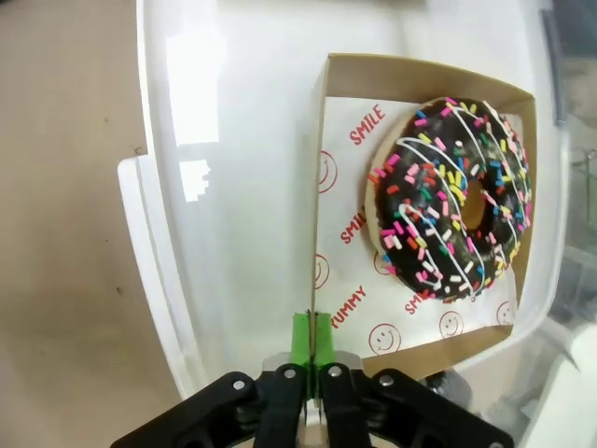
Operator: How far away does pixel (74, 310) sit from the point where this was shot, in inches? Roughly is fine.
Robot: Estimated at 7 in.
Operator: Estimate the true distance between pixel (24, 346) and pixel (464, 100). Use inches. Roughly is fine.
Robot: About 11 in apart.
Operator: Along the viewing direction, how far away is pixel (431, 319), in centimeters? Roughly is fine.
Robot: 16 cm.
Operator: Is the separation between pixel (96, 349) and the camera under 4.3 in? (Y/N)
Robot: N
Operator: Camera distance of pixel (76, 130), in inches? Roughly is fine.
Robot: It's roughly 6 in from the lens.
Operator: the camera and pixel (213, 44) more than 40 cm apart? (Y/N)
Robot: N
